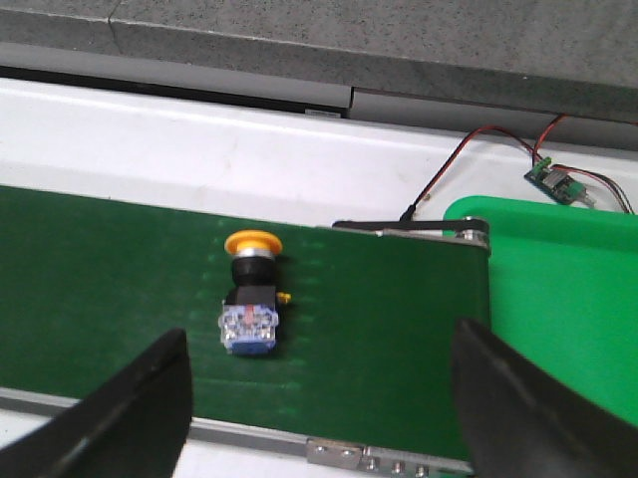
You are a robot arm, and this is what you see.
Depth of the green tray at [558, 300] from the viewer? 40.6 centimetres, roughly.
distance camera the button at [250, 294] Around 30.5 centimetres.
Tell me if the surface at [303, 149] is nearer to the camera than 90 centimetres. Yes.
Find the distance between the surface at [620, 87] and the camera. 42.4 centimetres, roughly.
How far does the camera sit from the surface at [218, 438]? Close to 33.2 centimetres.
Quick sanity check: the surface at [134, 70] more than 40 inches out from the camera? No.
